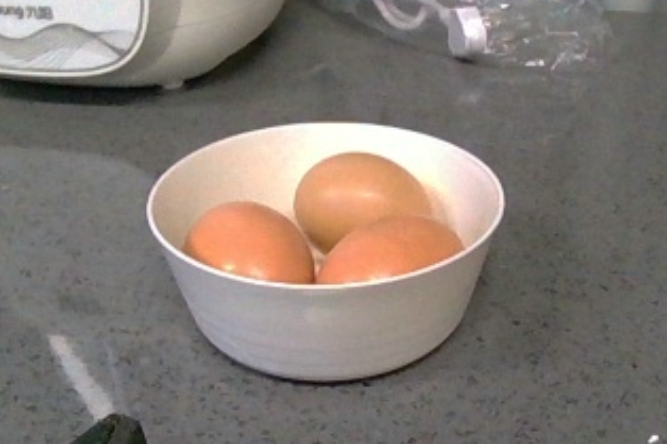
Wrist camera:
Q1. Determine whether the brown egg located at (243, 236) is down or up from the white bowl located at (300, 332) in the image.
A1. Up.

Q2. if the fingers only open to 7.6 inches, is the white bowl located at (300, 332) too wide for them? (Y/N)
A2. N.

